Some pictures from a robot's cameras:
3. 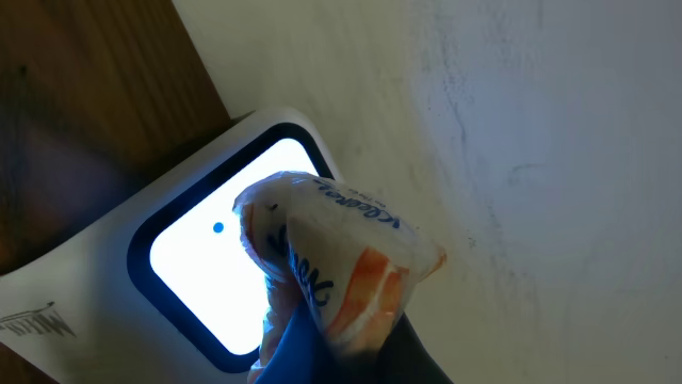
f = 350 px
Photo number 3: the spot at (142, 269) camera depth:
105 millimeters.
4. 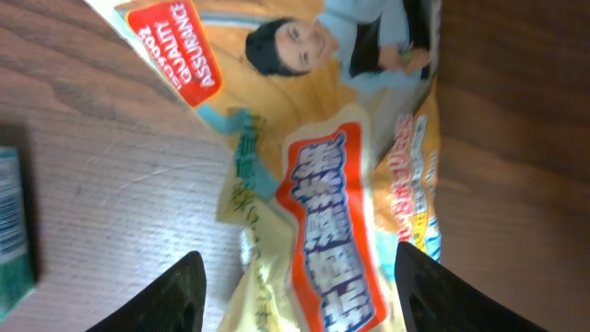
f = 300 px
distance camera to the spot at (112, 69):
132 millimeters.
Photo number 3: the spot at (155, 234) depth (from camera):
107 millimeters.
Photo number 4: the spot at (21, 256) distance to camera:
136 millimeters.
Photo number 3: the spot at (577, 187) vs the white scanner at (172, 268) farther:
The spot at (577, 187).
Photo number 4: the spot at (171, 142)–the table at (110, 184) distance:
36 millimeters.
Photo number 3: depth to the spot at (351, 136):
205 millimeters.
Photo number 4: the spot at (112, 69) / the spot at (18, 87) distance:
41 millimeters.
